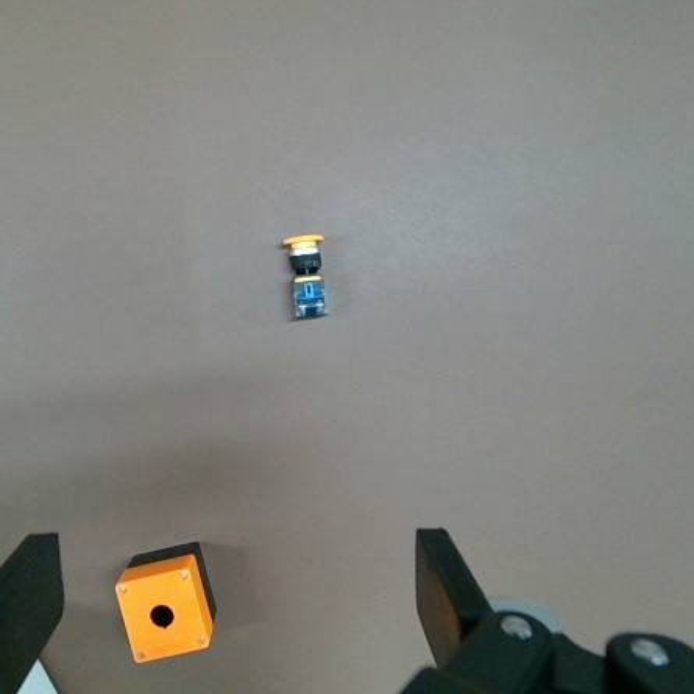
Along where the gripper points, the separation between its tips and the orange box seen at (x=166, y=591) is 36.4 centimeters.
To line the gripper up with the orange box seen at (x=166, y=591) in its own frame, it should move 8.9 centimeters left and 23.1 centimeters down.
